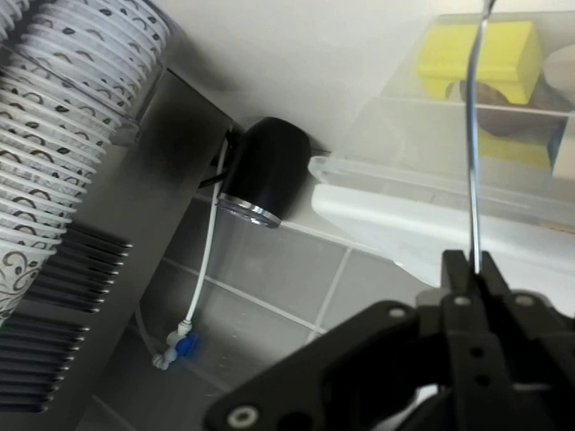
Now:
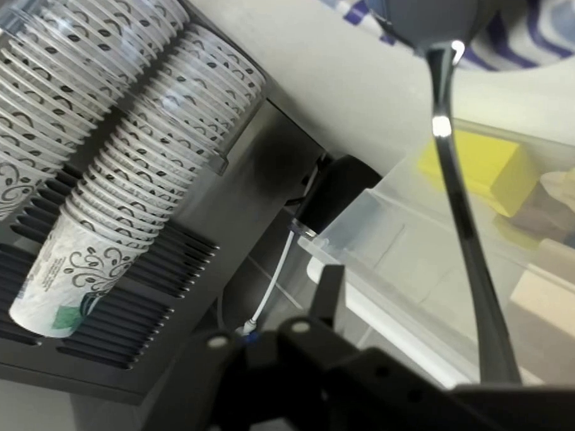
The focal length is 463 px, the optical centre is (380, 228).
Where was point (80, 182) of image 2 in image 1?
out of view
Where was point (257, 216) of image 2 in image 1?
[169, 204]
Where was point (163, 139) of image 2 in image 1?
[59, 107]
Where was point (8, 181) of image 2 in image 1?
out of view
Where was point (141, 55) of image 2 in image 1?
[10, 0]
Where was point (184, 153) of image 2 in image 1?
[89, 122]
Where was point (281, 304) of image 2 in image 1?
[216, 295]
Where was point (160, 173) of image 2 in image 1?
[61, 151]
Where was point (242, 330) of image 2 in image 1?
[176, 334]
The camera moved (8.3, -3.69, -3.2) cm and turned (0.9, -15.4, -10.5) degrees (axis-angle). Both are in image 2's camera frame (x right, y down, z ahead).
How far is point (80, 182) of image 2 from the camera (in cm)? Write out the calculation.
Match in image 1: out of view, so can't triangulate
Depth by eye ≈ 44.8 cm
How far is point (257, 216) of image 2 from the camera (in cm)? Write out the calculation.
Match in image 1: (169, 204)
Lens distortion: small
Corrected for the turn = (169, 204) rotated by (-0.9, 15.4, 10.5) degrees = (312, 189)
Parallax in x = 312 − 257 = 55 px
Pixels from centre = 312 − 380 = -68 px
Depth = (focal length × move right − pixels from centre × move ahead) ÷ parallax = (463 × 8.3 − (-68) × (-3.2)) ÷ 55 = (3842.9 − 217.6) ÷ 55 = 3625.3 ÷ 55 = 65.9 cm
